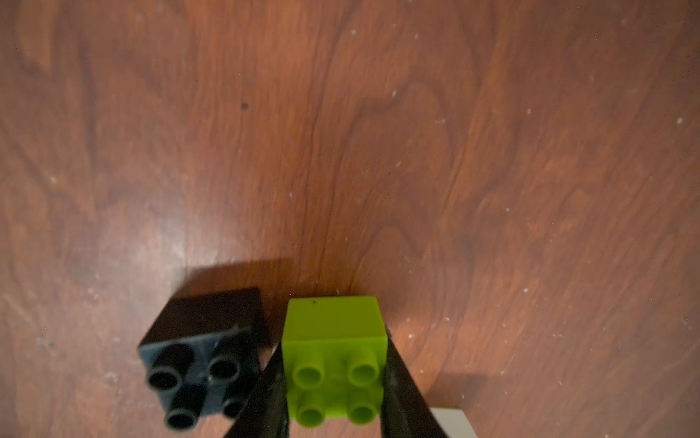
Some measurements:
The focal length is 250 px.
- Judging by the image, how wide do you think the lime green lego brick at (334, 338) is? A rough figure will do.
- About 3 cm, judging by the image.
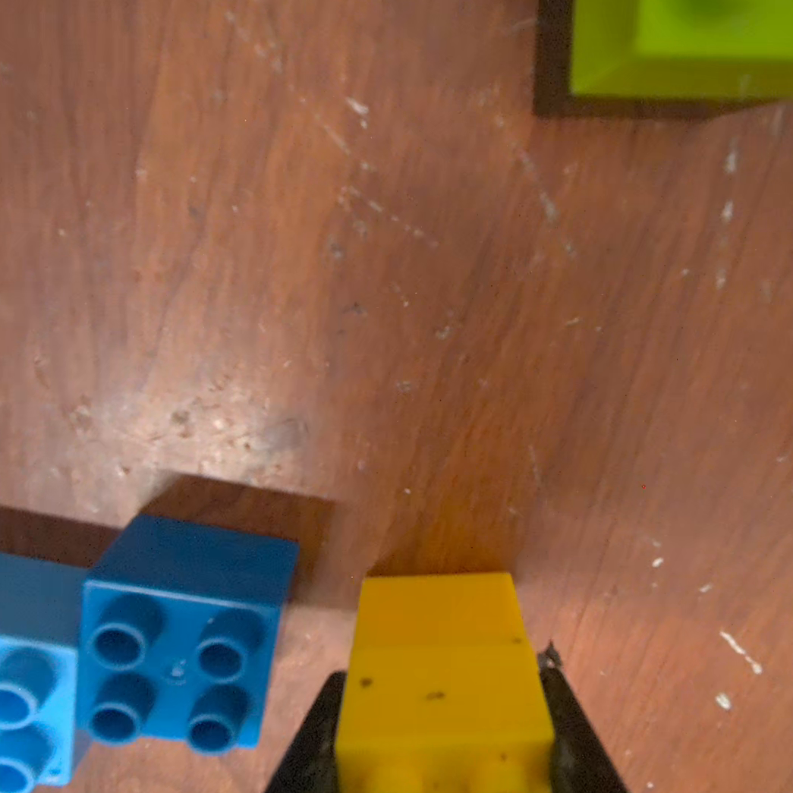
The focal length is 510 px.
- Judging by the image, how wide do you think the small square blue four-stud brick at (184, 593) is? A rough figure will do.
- About 3 cm, judging by the image.
